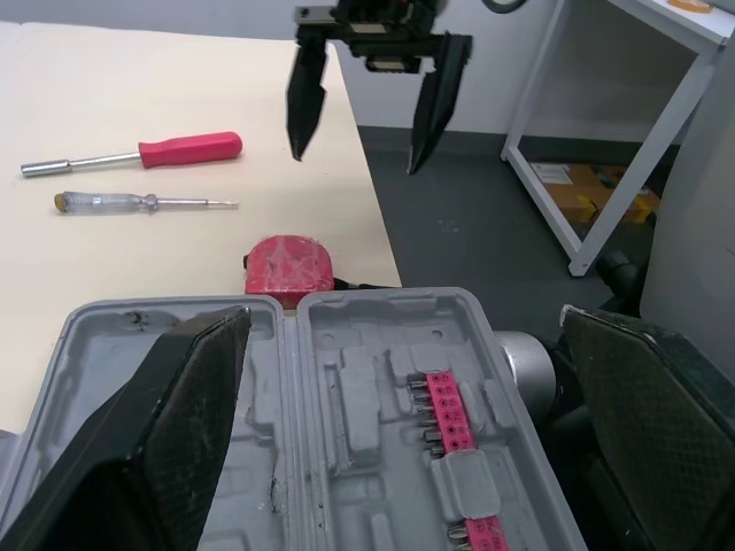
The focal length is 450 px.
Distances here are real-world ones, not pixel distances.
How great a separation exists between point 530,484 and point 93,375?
0.233 metres

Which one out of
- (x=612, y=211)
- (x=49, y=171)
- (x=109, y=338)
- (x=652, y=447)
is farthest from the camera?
(x=612, y=211)

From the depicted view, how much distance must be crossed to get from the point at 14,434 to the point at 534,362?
1.051ft

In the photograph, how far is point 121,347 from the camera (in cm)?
25.3

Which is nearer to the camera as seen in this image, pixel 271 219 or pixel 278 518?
pixel 278 518

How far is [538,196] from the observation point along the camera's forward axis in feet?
5.146

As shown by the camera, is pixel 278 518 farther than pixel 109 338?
No

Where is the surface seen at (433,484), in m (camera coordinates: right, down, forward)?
(0.030, 0.101, 0.220)

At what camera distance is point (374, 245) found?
0.354m

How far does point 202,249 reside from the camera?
32.7 cm

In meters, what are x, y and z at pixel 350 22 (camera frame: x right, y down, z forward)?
(-0.011, -0.142, 0.250)

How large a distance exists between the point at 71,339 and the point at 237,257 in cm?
11.6

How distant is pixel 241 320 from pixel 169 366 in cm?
2.6

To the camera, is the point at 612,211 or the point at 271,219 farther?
the point at 612,211

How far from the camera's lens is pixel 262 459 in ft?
0.723

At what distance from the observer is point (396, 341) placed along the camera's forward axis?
28.2 cm

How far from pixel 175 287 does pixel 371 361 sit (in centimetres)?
14.2

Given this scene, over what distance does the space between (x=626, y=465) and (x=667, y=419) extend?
1.5cm

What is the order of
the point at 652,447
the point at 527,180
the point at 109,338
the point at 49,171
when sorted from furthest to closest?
the point at 527,180 → the point at 49,171 → the point at 109,338 → the point at 652,447

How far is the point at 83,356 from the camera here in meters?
0.244

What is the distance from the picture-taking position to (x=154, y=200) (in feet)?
1.143

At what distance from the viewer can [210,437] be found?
75 millimetres

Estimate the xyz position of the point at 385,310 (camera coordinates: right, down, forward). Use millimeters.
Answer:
(9, 21, 287)
